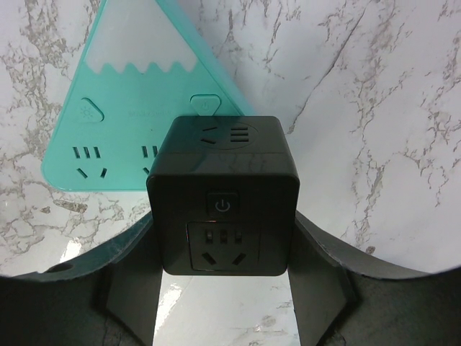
If I crop a thin strip at a time from the right side, which of the black cube adapter or the teal triangular power strip stays in the picture longer?
The teal triangular power strip
If someone blew on the teal triangular power strip from the side facing away from the middle of the photo, which way would it drift in the image, right or left?
Right
